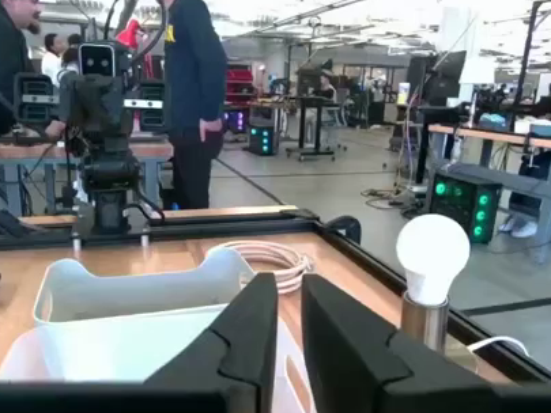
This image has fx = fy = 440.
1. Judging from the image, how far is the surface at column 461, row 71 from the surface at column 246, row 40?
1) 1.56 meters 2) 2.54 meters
2
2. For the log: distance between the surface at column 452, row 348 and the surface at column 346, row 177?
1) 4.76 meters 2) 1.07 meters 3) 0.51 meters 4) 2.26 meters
1
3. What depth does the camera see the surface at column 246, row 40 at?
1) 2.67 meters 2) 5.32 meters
2
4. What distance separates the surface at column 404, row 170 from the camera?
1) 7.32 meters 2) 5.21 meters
2
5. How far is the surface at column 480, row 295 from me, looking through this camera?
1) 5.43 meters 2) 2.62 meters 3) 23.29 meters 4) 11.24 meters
2
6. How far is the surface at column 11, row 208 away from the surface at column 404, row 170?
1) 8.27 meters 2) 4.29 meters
2
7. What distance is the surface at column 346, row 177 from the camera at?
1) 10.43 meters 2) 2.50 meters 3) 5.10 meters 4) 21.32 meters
3
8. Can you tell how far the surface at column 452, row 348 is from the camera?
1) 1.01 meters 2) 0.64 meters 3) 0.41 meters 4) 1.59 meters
3
